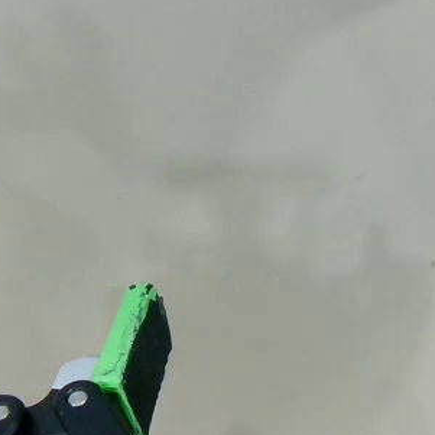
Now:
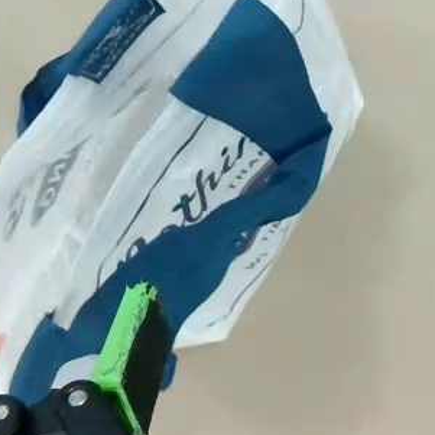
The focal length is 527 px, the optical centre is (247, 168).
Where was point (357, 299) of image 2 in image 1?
[253, 63]
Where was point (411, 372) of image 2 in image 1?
[345, 200]
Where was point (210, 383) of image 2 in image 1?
out of view
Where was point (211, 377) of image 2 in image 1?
[2, 192]
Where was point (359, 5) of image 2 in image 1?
out of view
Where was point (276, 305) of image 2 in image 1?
[120, 67]
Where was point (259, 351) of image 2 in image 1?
[82, 146]
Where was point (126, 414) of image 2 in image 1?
on the gripper
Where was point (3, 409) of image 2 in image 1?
on the gripper
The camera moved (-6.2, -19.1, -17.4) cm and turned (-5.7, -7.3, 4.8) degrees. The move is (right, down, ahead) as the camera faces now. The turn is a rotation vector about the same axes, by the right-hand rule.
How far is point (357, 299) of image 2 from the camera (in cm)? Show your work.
Same point in image 1: (253, 63)
Lens distortion: too large to triangulate
Estimated depth ≈ 42.9 cm
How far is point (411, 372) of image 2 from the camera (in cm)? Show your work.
Same point in image 1: (345, 200)
Lens distortion: too large to triangulate
Estimated depth ≈ 42.0 cm
